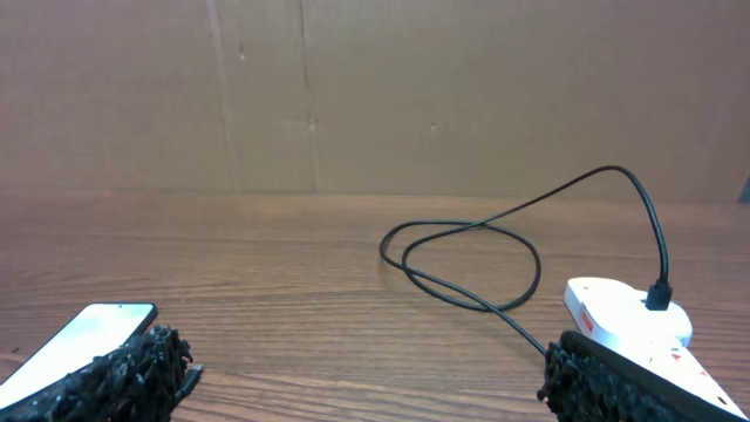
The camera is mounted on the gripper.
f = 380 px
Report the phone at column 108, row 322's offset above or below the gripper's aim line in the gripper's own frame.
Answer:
down: 0.178 m
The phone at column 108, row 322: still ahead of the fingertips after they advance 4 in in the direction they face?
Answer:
yes
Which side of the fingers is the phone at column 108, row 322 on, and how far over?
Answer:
left: 0.254 m
